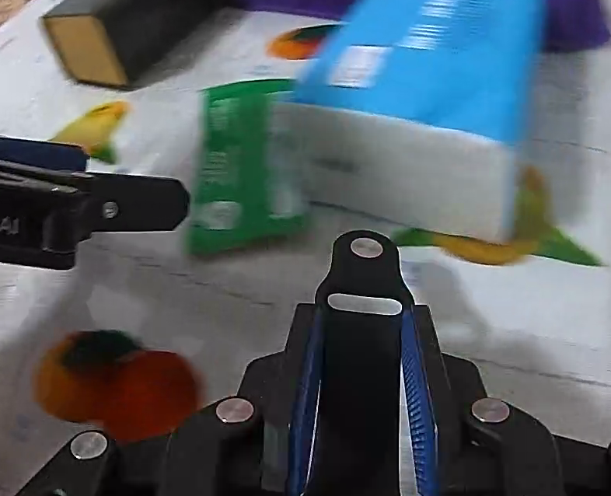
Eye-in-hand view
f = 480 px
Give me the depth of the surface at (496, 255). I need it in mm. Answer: Approx. 178 mm.
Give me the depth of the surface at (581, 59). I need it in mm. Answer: Approx. 242 mm.
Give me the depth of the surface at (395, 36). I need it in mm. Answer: Approx. 178 mm.
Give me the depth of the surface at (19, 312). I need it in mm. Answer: Approx. 203 mm.
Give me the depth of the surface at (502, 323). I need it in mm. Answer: Approx. 161 mm.
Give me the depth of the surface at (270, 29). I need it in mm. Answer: Approx. 315 mm.
